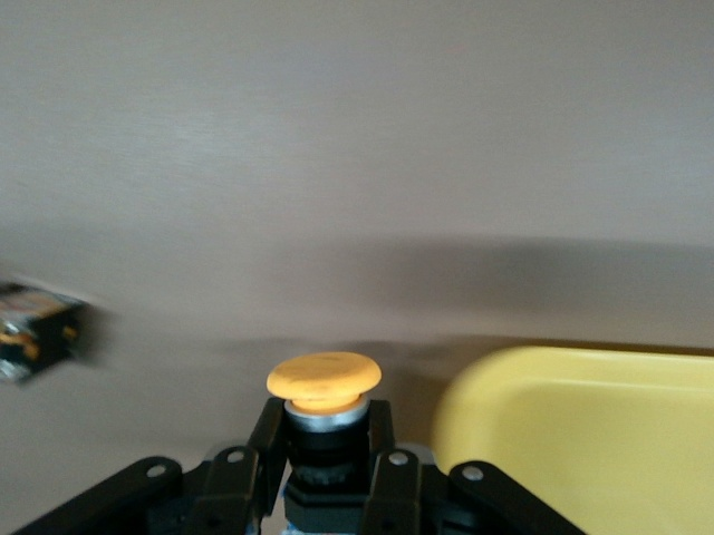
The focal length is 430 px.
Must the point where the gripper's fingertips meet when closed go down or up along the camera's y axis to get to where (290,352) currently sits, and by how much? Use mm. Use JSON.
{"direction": "up", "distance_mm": 21}

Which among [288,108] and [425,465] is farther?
[288,108]

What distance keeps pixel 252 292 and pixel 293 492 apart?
0.297ft

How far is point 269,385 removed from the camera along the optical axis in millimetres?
135

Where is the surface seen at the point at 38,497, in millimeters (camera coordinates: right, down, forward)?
(-162, 115, 216)

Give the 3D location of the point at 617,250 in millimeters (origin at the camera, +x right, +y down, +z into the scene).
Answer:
(112, -8, 187)

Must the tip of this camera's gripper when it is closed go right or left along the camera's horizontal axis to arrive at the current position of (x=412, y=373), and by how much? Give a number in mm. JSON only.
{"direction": "right", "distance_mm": 35}

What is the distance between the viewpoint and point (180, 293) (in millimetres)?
199

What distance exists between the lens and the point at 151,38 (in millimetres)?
184

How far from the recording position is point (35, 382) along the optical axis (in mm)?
208

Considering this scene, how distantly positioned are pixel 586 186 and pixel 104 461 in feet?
0.855

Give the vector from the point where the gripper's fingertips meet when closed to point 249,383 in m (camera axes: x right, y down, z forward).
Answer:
(-0.041, -0.006, 0.038)

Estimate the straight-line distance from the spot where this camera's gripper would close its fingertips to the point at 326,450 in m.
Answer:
0.031

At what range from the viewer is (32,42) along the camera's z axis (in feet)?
0.613

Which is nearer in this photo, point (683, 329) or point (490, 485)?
point (490, 485)

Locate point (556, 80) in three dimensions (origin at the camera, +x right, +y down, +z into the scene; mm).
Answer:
(82, -79, 179)

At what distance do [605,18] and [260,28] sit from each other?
143 millimetres

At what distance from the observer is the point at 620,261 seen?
18.7 centimetres

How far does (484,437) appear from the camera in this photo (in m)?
0.198

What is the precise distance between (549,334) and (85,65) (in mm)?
237

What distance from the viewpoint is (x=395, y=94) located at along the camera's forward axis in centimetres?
18.3

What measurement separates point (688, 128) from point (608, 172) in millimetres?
36

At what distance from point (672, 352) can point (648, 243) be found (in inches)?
2.02

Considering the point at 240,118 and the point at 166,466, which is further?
the point at 240,118

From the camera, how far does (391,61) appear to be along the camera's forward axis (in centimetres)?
18.1
